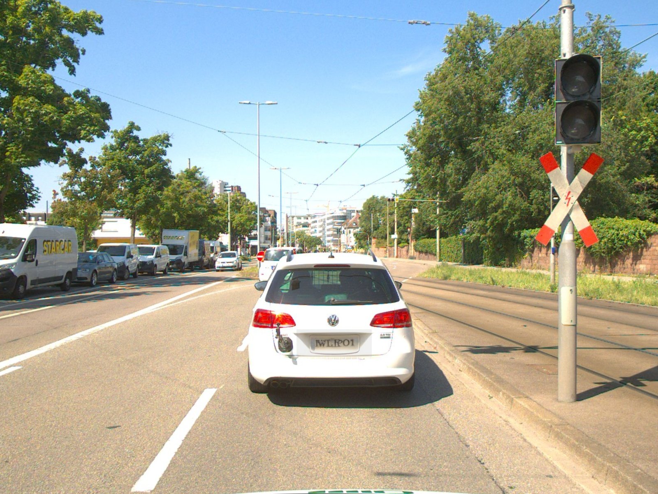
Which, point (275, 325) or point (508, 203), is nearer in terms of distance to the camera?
point (275, 325)

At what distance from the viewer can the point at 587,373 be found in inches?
302

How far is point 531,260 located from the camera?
1727 inches

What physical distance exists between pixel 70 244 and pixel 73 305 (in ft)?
24.5

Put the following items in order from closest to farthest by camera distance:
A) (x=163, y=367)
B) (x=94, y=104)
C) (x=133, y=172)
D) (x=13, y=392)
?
(x=13, y=392), (x=163, y=367), (x=94, y=104), (x=133, y=172)

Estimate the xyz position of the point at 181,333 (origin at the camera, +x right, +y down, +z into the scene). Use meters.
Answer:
(-2.74, 1.53, 12.34)

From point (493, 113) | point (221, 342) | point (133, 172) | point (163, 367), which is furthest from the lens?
point (493, 113)

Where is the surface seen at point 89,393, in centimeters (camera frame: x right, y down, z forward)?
(-260, 151, 719)

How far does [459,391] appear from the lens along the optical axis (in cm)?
723

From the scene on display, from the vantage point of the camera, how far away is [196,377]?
804 cm

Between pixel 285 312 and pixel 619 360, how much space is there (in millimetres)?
4982

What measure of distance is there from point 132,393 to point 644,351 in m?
6.87

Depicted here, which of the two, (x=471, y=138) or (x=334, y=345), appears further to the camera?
(x=471, y=138)

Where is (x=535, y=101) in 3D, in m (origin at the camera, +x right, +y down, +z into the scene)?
(14.45, -9.71, 46.52)

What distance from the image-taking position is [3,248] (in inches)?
944

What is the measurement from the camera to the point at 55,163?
32.6 m

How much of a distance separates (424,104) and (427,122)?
1.33 meters

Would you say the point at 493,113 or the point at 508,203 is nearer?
the point at 508,203

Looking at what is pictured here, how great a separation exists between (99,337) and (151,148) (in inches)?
1521

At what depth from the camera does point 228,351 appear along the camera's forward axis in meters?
10.1

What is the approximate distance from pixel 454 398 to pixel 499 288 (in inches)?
737

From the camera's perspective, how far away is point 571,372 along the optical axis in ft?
25.3

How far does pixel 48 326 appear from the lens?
13.9 m
